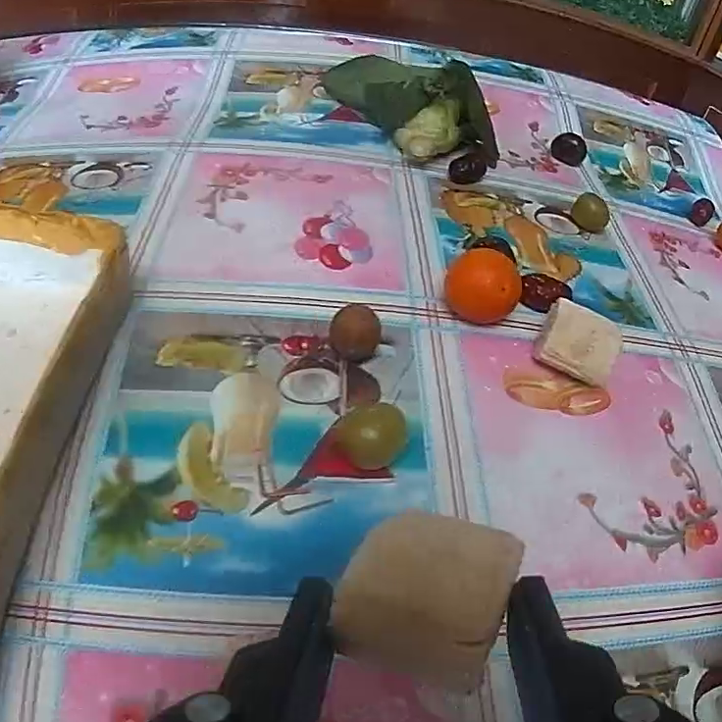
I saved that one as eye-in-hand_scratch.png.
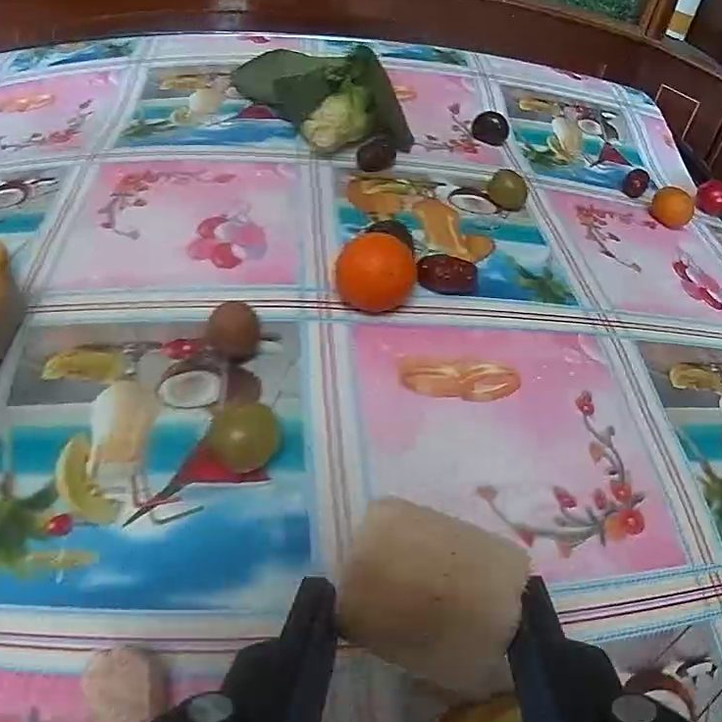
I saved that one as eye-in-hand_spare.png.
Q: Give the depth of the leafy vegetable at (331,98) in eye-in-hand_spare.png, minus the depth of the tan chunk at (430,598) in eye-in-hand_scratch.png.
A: 22.5 cm.
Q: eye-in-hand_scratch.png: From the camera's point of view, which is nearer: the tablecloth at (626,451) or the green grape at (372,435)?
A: The green grape.
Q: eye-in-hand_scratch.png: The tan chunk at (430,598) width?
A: 3.1 cm.
